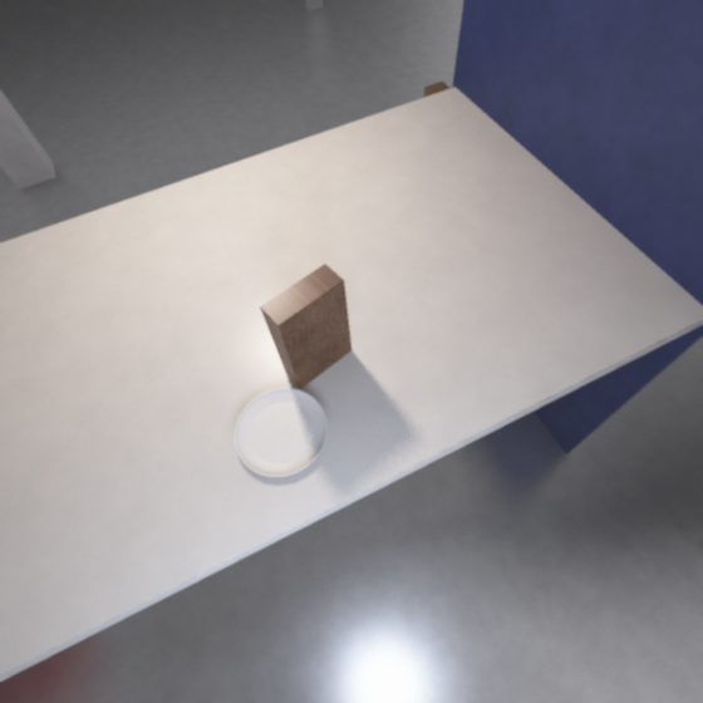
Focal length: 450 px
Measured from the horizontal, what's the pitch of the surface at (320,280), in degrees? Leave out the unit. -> 0
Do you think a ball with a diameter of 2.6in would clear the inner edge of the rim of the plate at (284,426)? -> Yes
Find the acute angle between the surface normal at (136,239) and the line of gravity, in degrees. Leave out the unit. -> 0
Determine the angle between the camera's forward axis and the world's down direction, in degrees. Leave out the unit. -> 31
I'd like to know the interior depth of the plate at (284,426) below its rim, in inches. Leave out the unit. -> 0.3
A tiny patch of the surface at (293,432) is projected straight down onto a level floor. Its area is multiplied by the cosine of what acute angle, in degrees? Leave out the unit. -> 0
